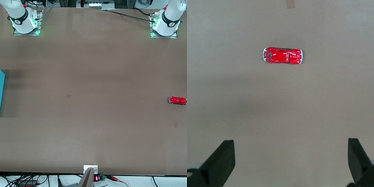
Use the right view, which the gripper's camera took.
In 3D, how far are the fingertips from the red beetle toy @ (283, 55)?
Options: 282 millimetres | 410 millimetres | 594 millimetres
410 millimetres

